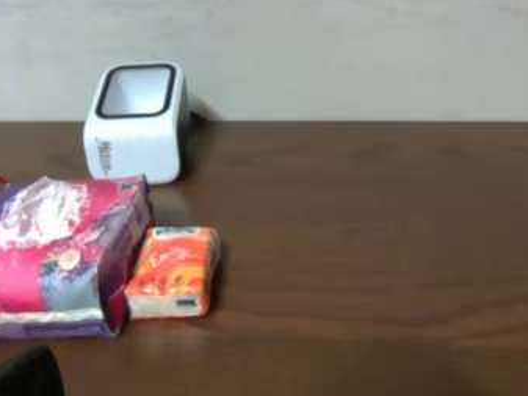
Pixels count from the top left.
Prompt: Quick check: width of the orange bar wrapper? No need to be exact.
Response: 5 cm

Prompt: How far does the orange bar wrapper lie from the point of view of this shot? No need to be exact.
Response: 34 cm

